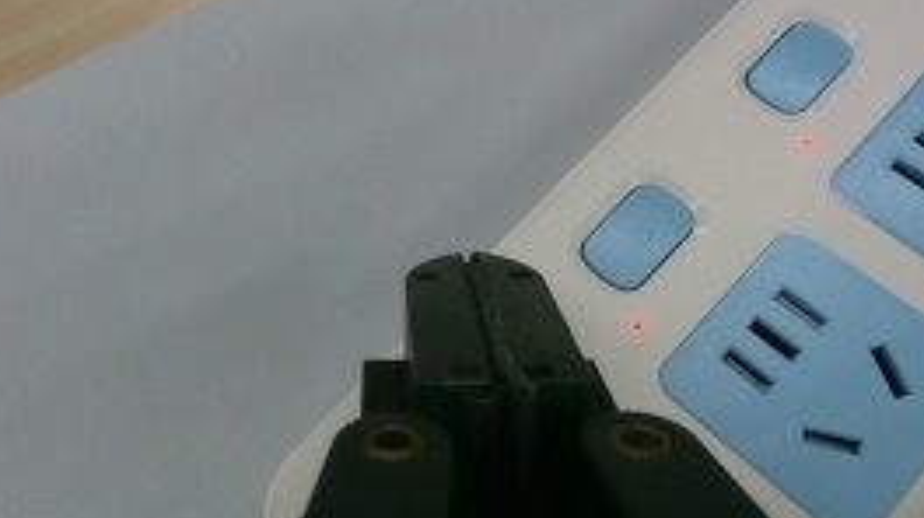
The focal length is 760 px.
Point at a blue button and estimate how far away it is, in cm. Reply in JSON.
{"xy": [810, 54], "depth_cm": 12.7}
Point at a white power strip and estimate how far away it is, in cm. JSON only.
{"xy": [834, 243], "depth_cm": 11.5}
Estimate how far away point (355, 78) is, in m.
0.174
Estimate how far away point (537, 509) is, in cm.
7.9
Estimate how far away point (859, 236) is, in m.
0.115
